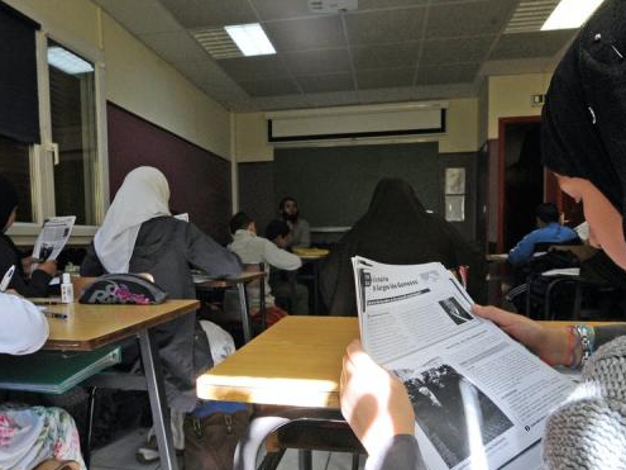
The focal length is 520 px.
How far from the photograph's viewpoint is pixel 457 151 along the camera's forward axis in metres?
7.14

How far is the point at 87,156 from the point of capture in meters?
3.97

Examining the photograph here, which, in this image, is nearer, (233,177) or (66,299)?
(66,299)

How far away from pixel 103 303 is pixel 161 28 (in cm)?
348

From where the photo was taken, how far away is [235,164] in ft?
25.1

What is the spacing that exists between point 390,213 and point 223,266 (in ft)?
3.17

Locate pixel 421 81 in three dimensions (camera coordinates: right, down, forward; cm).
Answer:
(128, -180, 638)

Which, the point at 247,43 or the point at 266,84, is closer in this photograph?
the point at 247,43

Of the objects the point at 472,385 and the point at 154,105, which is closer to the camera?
the point at 472,385

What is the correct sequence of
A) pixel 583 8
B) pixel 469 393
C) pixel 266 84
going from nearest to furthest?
pixel 469 393
pixel 583 8
pixel 266 84

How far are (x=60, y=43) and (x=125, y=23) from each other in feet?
3.19

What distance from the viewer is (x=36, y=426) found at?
1.19m

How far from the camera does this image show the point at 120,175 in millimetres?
4347

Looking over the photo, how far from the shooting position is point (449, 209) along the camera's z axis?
7206mm

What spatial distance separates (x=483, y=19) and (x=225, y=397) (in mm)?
4652

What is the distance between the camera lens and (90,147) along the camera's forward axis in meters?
3.98

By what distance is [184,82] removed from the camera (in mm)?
5818

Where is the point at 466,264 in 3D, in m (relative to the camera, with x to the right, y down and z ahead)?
(0.66, 0.13, 2.27)

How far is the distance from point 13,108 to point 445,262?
263 cm

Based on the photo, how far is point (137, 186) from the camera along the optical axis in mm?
2613

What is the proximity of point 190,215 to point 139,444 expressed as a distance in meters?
3.97

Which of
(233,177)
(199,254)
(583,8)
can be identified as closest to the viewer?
(199,254)

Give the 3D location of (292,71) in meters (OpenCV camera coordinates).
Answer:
(-0.24, -1.78, 5.87)
